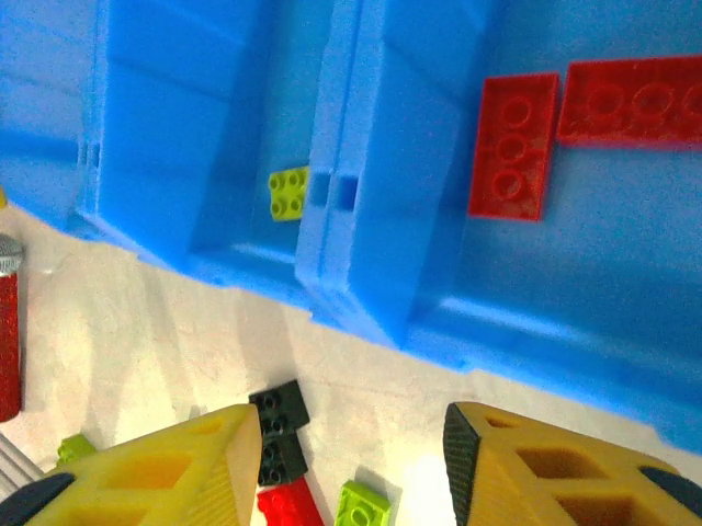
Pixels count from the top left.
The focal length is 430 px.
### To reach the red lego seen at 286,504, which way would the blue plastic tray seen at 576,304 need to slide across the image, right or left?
Left

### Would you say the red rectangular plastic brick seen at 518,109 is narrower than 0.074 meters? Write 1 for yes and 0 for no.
1

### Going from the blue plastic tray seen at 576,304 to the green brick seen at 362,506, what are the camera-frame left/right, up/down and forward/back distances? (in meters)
Left by 0.100 meters, down by 0.131 meters and forward by 0.061 meters

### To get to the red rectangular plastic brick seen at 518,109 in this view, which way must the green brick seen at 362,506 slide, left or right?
Right

